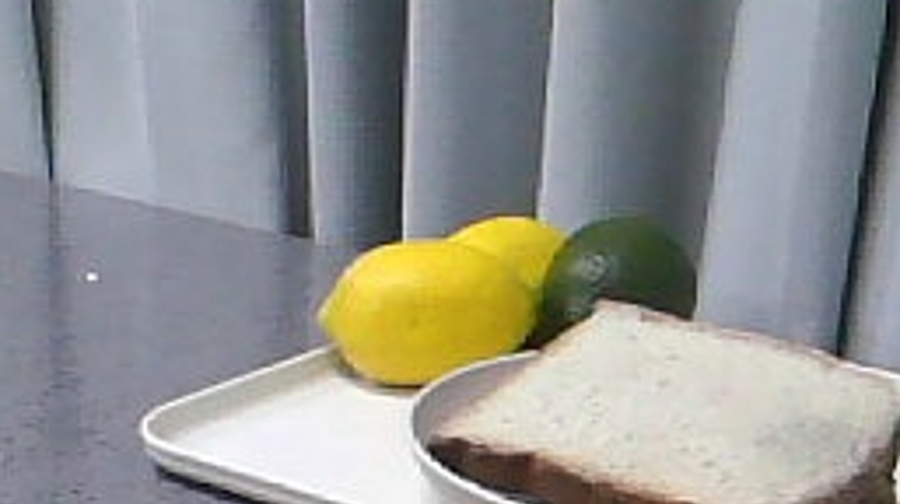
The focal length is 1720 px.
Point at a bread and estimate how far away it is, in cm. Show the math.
Location: (656, 421)
Edges: (498, 386), (890, 477)
Size in pixels = √((890 - 498)² + (477 - 386)²) = 402 px
Actual size ≈ 14.0 cm
Depth = focal length × actual size / size in pixels = 1720 × 14.0 / 402 = 59.9 cm
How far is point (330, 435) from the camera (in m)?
0.684
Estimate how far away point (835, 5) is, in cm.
76.7
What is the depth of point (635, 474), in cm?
55.5
